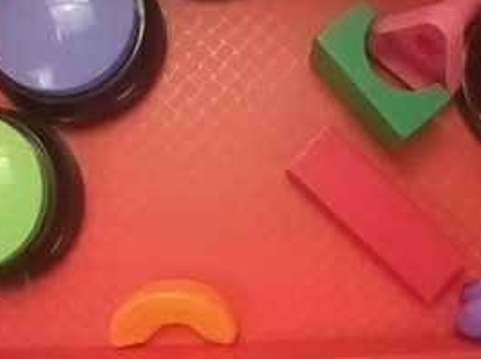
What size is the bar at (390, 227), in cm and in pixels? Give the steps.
Actual span: about 9.4 cm
Endpoints: (306, 146), (449, 284)
Span in pixels = sqrt((449 - 306)^2 + (284 - 146)^2) = 199 px
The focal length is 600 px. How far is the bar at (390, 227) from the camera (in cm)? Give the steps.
Distance = focal length * actual span / span in pixels = 600 * 9.4 / 199 = 28.3 cm
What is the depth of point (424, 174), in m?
0.29
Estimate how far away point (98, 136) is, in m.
0.29
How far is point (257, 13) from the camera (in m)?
0.29
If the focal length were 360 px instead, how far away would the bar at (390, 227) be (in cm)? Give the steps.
Distance = focal length * actual span / span in pixels = 360 * 9.4 / 199 = 17.0 cm
